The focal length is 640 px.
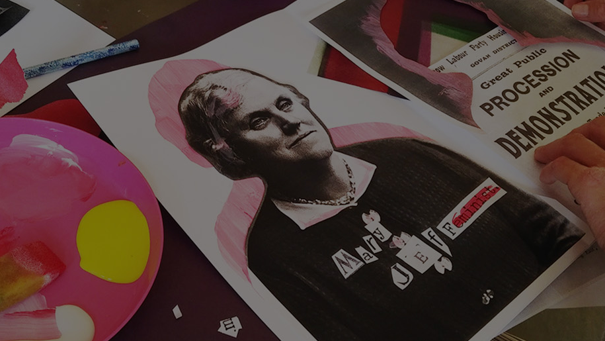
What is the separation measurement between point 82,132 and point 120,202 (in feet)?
0.21

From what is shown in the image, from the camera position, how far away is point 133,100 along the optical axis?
529 millimetres

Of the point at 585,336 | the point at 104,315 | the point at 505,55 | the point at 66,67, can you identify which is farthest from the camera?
the point at 585,336

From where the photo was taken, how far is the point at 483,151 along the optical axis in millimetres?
571

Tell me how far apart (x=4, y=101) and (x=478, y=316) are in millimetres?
389

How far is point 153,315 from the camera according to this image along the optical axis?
0.43 m

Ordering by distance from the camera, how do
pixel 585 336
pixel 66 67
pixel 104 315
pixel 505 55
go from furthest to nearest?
pixel 585 336 → pixel 505 55 → pixel 66 67 → pixel 104 315

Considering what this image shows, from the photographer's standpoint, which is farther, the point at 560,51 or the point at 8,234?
the point at 560,51

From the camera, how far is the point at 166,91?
0.54 metres

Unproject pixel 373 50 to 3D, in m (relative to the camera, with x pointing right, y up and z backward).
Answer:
(0.07, 0.12, -0.62)

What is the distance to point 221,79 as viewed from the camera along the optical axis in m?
0.56

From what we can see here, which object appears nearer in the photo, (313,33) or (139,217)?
(139,217)

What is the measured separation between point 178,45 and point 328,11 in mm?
158

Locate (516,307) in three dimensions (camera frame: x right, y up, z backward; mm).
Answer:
(155, -100, -478)

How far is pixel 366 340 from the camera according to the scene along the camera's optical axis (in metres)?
0.44

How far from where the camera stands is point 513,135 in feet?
1.94

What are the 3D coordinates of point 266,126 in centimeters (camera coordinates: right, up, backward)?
(-3, 4, -53)

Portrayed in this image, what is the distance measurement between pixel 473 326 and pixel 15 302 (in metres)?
0.31

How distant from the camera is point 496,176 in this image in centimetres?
55

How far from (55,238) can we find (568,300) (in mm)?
395

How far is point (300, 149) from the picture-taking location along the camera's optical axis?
526 mm

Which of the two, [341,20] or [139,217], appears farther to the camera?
[341,20]

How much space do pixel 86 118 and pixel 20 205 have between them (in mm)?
99
